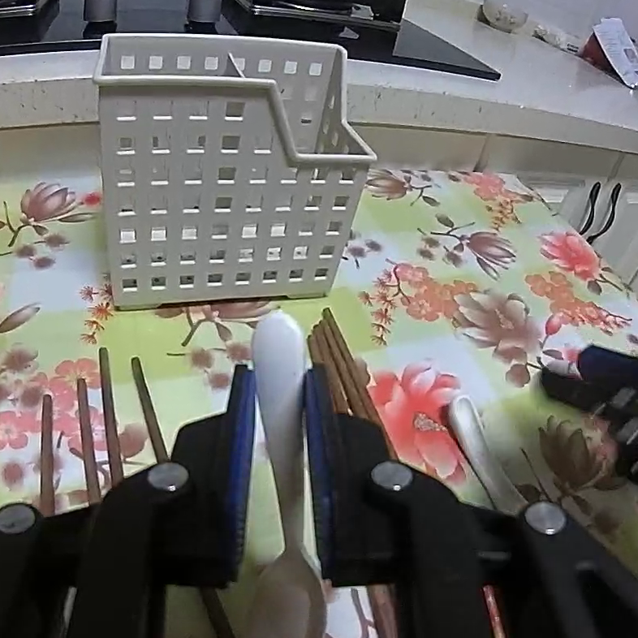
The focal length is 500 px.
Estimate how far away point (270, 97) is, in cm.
22.7
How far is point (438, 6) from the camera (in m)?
0.987
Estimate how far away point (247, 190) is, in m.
0.261
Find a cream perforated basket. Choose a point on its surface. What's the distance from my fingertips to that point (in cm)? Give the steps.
Where the fingertips would meet: at (279, 389), depth ≈ 13.1 cm
Cream perforated basket: at (234, 165), depth ≈ 24.9 cm
Ahead = object depth − fingertip depth = 24.9 − 13.1 = 11.8 cm
Right of the fingertips ≈ -2.3 cm
Down from the fingertips ≈ -8.2 cm
Distance = √(ahead² + right² + down²) = √(11.8² + (-2.3)² + (-8.2)²) = 14.6 cm
